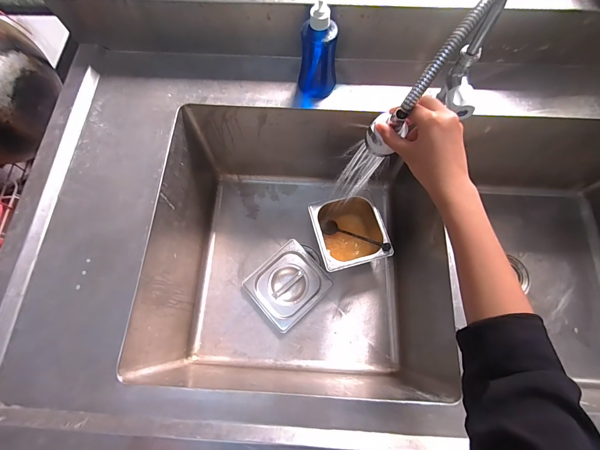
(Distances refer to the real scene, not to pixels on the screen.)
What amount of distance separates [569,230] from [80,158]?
48.99 inches

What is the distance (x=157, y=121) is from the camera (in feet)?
1.930

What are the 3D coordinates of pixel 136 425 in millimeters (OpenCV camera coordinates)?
(-225, 276, 414)

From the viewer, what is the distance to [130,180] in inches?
21.45

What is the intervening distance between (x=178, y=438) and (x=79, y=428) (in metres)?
0.138

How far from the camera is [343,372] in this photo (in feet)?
2.324

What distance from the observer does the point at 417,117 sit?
337mm

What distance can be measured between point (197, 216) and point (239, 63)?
370 mm

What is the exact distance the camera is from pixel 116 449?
408 mm

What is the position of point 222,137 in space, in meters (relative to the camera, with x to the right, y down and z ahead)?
(-0.182, -0.208, 0.713)

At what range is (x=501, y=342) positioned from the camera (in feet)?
0.927

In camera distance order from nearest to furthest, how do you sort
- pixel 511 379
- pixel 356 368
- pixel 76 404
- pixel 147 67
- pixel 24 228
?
1. pixel 511 379
2. pixel 76 404
3. pixel 24 228
4. pixel 147 67
5. pixel 356 368

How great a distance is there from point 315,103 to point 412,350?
565mm

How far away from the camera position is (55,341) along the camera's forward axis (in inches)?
18.48

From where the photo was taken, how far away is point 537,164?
806mm

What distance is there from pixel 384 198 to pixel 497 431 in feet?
2.271

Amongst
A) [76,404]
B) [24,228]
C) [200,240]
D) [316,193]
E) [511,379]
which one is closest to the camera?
[511,379]

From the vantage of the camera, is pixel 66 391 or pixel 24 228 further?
pixel 24 228

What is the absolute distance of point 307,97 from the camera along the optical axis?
2.022 feet

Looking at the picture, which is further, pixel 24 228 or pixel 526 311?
pixel 24 228

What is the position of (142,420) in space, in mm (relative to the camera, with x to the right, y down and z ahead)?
(-218, 271, 417)

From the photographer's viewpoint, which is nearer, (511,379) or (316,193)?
(511,379)

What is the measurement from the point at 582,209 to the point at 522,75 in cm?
51.2
